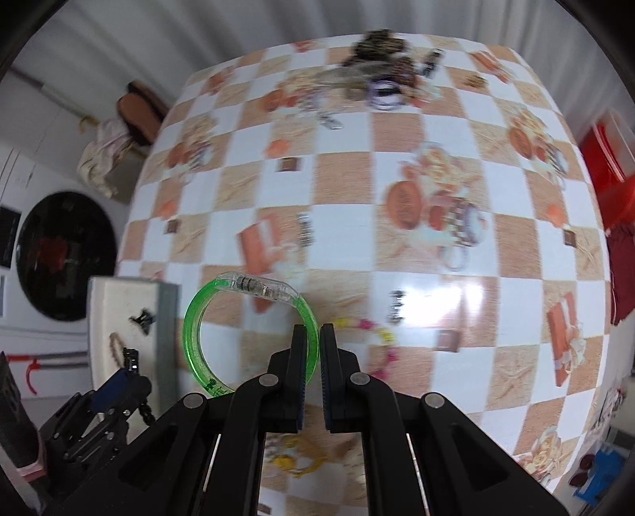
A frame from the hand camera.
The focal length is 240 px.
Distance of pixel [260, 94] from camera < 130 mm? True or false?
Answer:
false
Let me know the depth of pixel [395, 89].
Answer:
roughly 23.8 cm
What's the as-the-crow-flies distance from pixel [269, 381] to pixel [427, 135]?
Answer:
roughly 28.4 cm
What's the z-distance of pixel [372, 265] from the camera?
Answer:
roughly 21.8 cm
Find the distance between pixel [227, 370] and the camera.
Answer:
roughly 23.8 cm
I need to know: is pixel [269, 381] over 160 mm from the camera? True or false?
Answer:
false
